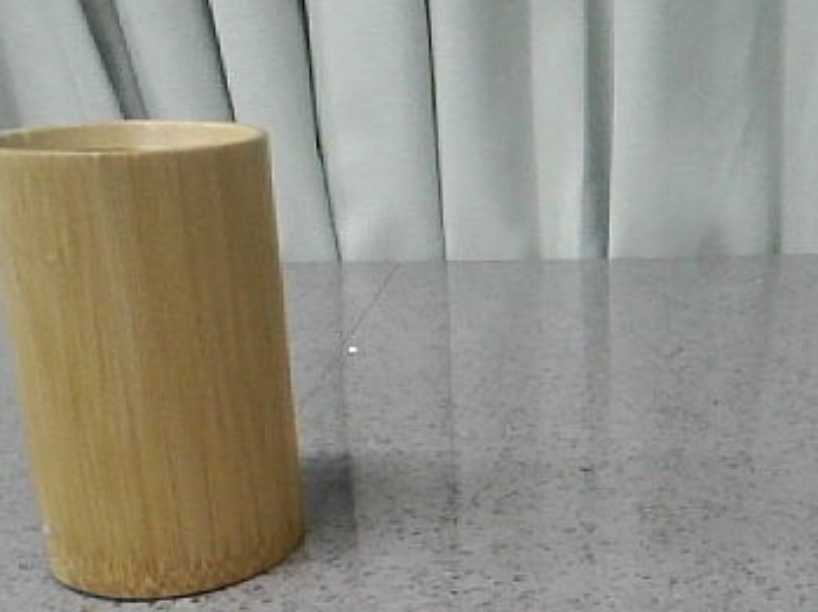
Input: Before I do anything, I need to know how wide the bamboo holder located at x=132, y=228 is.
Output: I'd estimate 7 cm.
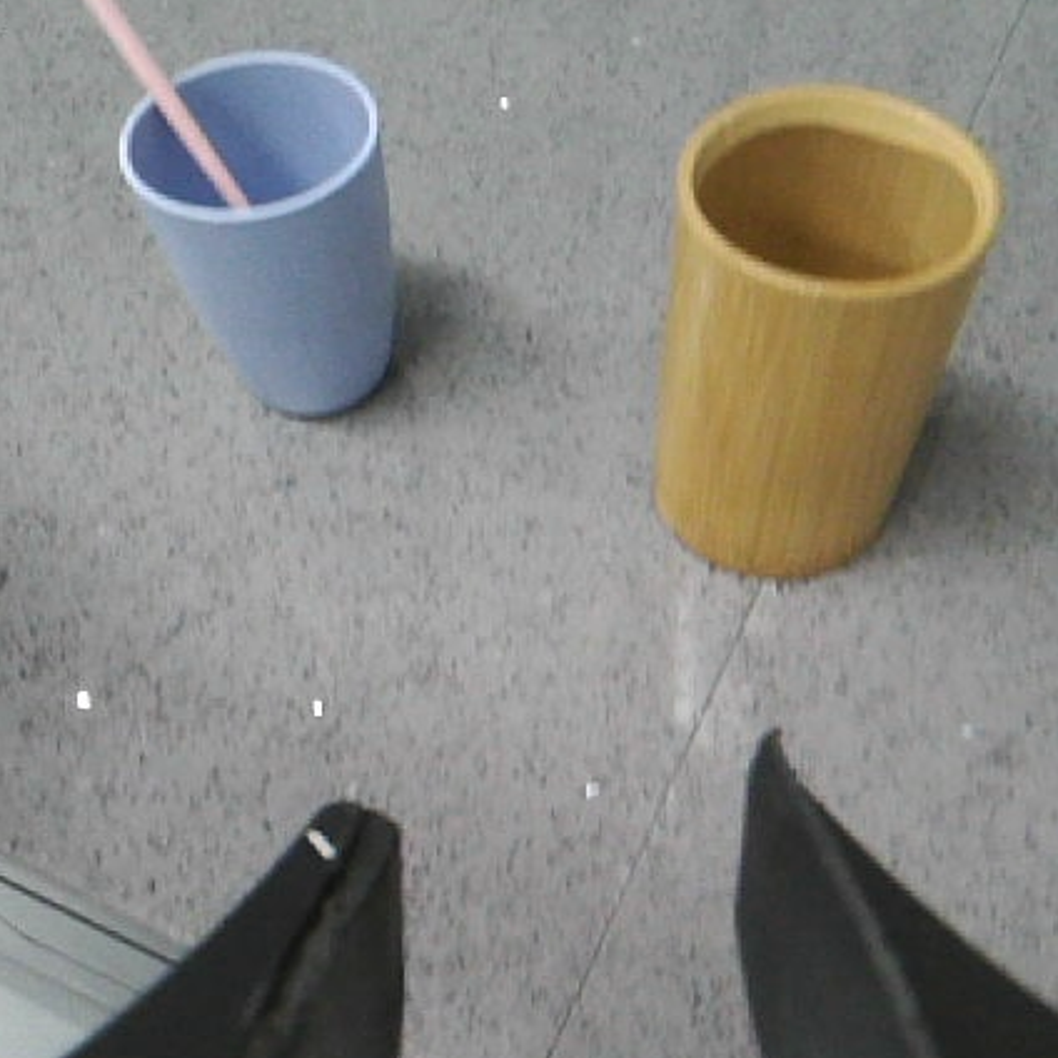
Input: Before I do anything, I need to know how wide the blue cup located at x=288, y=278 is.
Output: I'd estimate 7 cm.
